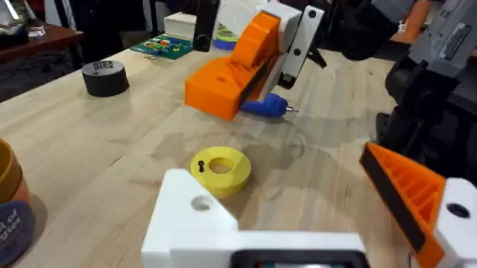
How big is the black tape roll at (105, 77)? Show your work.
Physical size ≈ 8.3 cm
Opposite edges: (85, 83), (125, 73)
Size in pixels = √((125 − 85)² + (83 − 73)²) = 41 px
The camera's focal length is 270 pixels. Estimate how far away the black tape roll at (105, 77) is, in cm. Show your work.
Distance from the camera = focal length × physical size / size in pixels = 270 × 8.3 / 41 = 54.7 cm
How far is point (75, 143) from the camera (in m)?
0.45
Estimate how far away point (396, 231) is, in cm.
34.1
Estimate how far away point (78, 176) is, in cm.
38.8
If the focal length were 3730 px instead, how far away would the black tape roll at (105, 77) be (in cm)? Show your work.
Distance from the camera = focal length × physical size / size in pixels = 3730 × 8.3 / 41 = 755.1 cm
